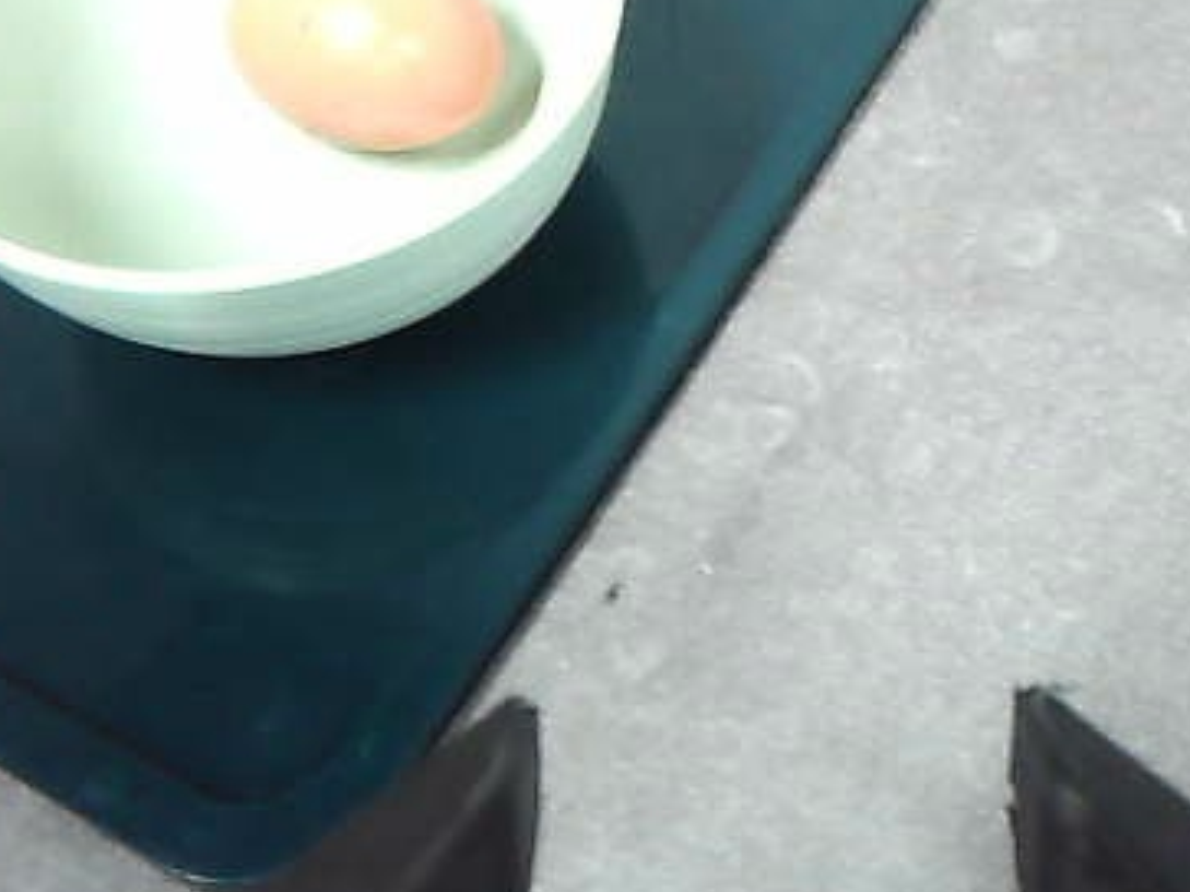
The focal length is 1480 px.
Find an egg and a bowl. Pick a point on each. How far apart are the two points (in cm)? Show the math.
Egg: pixel (365, 44), depth: about 27.6 cm
Bowl: pixel (54, 103), depth: about 28.3 cm
Difference in the image plane: about 6.2 cm
Depth difference = 28.3 - 27.6 = 0.7 cm
Total distance = sqrt(difference in the image plane^2 + depth difference^2) = sqrt(6.2^2 + 0.7^2) = 6.2 cm
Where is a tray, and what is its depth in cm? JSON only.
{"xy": [198, 588], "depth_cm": 26.7}
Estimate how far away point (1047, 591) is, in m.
0.274
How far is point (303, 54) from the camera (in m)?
0.277
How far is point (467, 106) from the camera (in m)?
0.288
